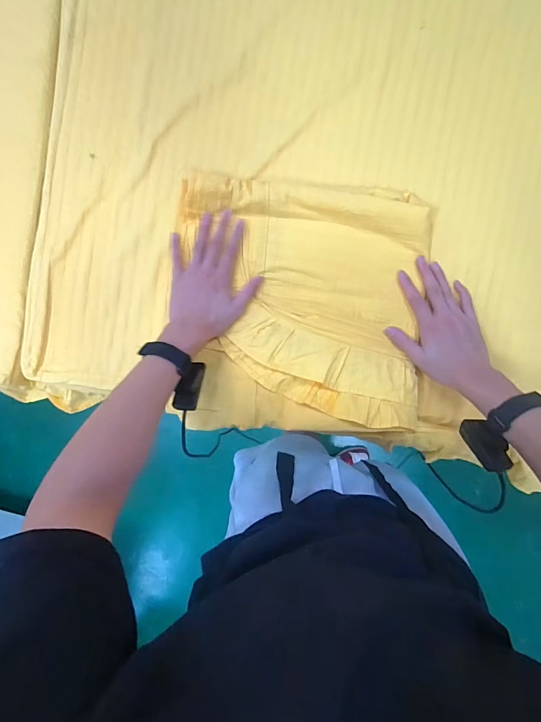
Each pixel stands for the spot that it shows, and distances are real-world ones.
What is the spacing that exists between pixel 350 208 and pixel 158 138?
0.30 m

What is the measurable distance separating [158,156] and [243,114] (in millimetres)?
139

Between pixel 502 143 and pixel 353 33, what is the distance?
261 mm

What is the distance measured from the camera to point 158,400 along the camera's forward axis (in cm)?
42.0

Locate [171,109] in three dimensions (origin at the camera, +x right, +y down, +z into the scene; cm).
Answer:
(-14.6, -36.9, 52.3)

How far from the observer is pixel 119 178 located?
0.53m

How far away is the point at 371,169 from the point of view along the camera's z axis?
20.67 inches

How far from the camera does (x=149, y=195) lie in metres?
0.54

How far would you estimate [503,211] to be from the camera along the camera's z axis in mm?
517

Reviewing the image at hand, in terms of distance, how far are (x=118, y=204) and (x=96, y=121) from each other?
4.88 inches

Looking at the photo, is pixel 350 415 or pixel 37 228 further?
pixel 37 228

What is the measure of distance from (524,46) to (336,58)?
0.847 ft

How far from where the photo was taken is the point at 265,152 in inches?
20.70

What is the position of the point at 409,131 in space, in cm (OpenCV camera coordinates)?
(20.2, -33.4, 51.7)

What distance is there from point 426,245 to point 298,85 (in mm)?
295

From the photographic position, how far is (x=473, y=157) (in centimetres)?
51.1

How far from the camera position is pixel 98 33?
0.52 m

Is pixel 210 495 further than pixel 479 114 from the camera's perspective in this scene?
Yes

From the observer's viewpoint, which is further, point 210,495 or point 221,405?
point 210,495

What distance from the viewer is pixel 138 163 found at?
532 mm

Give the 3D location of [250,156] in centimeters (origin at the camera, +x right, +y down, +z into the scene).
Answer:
(-3.0, -30.3, 52.7)
